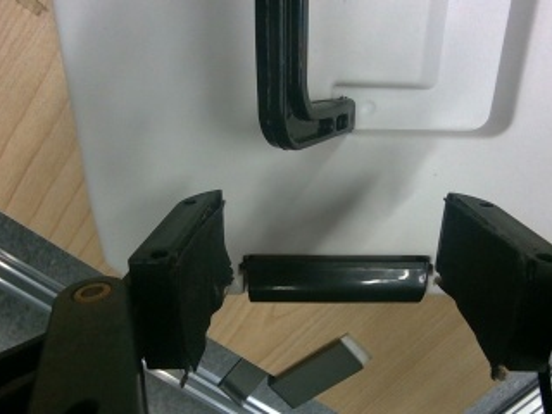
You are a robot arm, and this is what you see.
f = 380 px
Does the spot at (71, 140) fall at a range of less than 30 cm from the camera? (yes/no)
yes

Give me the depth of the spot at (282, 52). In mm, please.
76 mm

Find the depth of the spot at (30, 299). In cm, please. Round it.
94 cm

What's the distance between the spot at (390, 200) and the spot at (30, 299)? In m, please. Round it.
1.05 m

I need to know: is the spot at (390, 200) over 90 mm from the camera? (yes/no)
yes

